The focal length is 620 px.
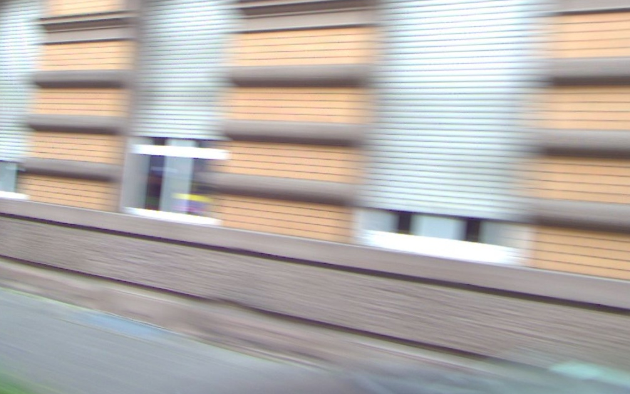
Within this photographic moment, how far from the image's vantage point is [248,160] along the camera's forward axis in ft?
22.3

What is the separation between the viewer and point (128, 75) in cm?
760

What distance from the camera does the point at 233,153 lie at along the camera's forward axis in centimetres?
686

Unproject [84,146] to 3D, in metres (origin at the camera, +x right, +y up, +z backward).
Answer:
(-3.00, 0.63, -7.73)

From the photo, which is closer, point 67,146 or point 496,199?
point 496,199

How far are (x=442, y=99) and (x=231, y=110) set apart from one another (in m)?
2.24

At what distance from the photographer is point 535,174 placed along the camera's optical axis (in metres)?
5.68

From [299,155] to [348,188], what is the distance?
686 millimetres

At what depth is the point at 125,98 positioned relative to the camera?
25.3 feet

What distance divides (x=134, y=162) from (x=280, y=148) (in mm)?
2274

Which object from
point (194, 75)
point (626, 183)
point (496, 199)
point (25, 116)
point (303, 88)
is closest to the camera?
point (626, 183)

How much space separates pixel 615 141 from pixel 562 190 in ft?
1.71

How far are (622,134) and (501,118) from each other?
3.50 ft

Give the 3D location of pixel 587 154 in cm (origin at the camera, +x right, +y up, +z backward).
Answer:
(220, 33, -551)

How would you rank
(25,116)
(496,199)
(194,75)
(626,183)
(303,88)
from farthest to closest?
(25,116) > (194,75) > (303,88) > (496,199) > (626,183)

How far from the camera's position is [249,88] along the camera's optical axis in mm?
6858

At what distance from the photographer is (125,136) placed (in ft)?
25.2

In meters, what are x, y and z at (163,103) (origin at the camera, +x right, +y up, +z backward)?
(-1.93, 1.14, -7.71)

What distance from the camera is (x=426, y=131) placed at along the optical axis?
21.1 ft

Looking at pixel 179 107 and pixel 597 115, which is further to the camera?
pixel 179 107

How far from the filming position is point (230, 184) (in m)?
6.76

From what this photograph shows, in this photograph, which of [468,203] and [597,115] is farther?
[468,203]

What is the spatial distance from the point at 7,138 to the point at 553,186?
292 inches
